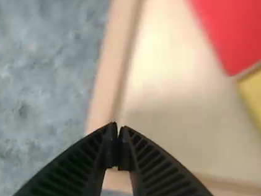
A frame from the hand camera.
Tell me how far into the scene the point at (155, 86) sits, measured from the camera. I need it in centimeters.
Roughly 12.7cm.
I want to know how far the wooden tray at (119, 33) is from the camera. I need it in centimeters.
That's 11.8cm.
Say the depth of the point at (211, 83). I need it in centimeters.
Maybe 12.7cm.
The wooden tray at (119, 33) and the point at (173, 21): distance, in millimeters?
Approximately 24mm.
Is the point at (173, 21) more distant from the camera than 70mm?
Yes.
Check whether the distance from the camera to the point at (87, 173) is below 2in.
No.
